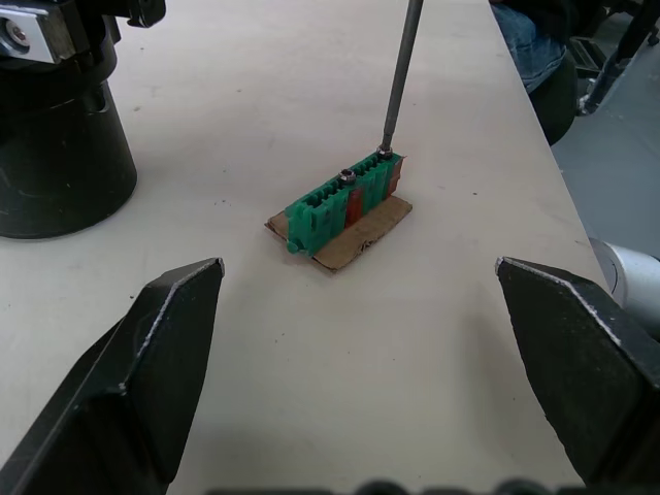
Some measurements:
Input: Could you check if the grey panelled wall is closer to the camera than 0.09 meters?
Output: No grey panelled wall in view
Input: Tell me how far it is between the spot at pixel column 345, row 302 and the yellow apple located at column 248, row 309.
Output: Not visible
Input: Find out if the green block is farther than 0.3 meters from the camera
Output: No
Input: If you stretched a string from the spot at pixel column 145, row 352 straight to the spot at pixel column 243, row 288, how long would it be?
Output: 0.049 meters
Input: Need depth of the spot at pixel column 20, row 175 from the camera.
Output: 0.101 meters
